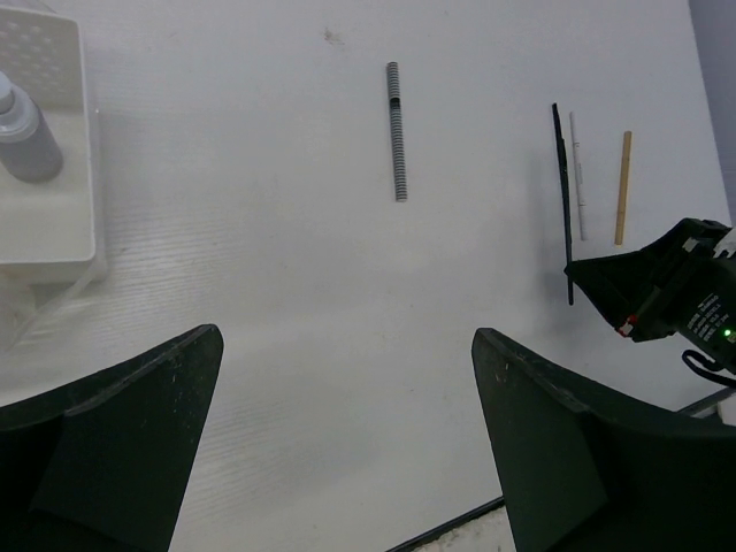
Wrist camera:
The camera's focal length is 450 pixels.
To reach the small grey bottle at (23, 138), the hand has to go left.
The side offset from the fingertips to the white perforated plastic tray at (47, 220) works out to 194 millimeters left.
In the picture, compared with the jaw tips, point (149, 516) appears lower.
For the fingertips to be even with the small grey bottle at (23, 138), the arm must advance 109 millimeters.
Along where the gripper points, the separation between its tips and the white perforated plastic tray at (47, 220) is 126 millimeters.
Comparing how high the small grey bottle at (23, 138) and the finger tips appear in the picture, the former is higher.
